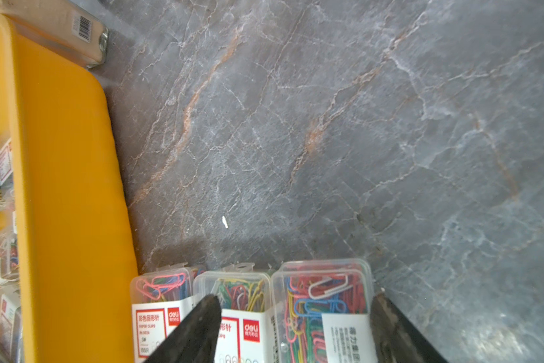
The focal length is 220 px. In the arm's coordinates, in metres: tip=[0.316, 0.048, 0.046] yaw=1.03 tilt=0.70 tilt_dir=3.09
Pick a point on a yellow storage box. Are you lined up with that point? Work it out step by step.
Yellow storage box: at (46, 103)
Spot straight below the gripper: (310, 290)
Gap right in the picture ≈ -0.190 m
Gap up in the picture ≈ 0.111 m
Picture right, in the arm's axes = (cos(yaw), sin(yaw)) = (cos(1.03), sin(1.03)) = (0.515, 0.857)
Picture up, in the arm's axes = (-sin(yaw), cos(yaw)) = (-0.857, 0.515)
Move = gap right × picture right + gap up × picture up = -0.190 × (0.515, 0.857) + 0.111 × (-0.857, 0.515) = (-0.193, -0.106) m
Goal = tip + move = (0.316, 0.048) + (-0.193, -0.106) = (0.123, -0.058) m
Length of the move = √((-0.193)² + (-0.106)²) = 0.220 m
Lined up (within 0.02 m)? 0.220 ≥ 0.02, so no
